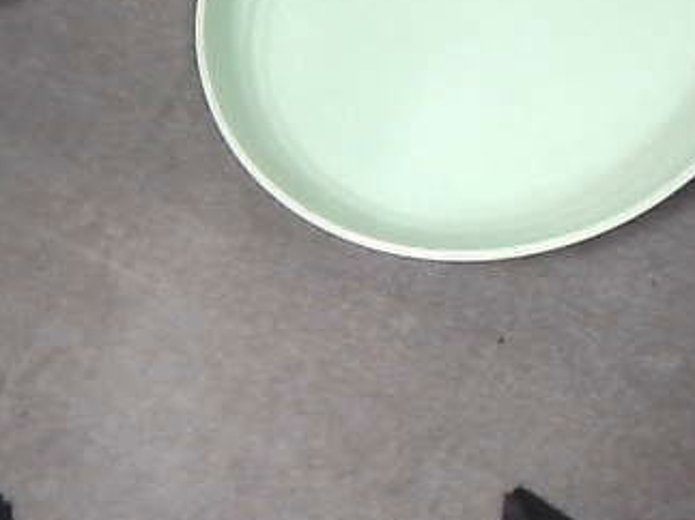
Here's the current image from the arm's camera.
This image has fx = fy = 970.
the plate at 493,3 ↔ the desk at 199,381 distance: 178mm
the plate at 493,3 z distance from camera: 371mm
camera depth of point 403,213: 348mm
